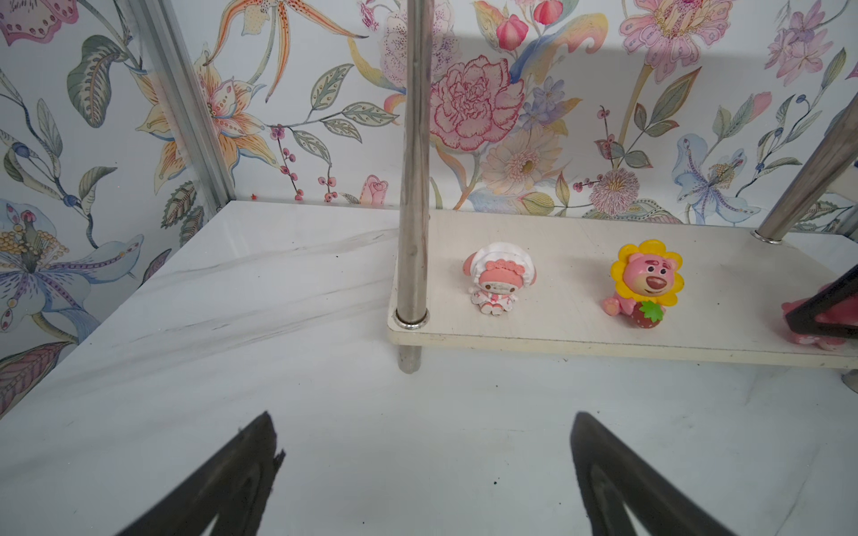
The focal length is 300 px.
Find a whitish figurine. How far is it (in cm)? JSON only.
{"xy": [502, 270], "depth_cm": 23.6}
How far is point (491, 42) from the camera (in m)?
0.441
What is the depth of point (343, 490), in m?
0.219
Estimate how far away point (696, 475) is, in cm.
23.7
